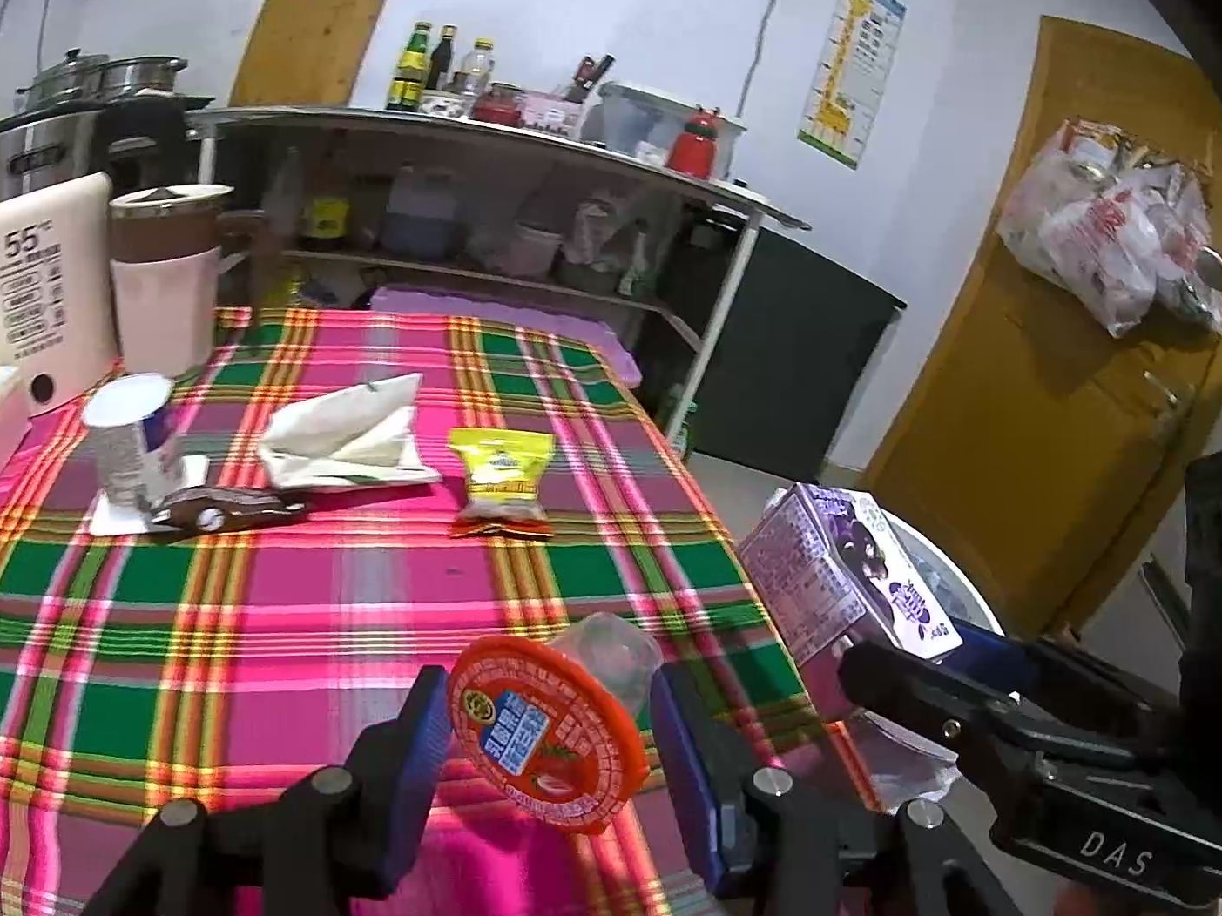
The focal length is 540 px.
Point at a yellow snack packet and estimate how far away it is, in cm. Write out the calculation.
Position in the image: (505, 464)
Edges: (499, 533), (501, 429)
Span in pixels = √((501 − 499)² + (533 − 429)²) = 104 px
True span ≈ 5.3 cm
Depth = focal length × true span ÷ span in pixels = 540 × 5.3 ÷ 104 = 27.5 cm
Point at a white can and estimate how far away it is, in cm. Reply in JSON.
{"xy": [128, 425], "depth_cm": 17.6}
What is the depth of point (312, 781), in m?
0.074
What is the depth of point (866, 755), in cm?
24.7
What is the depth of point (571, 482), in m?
0.321
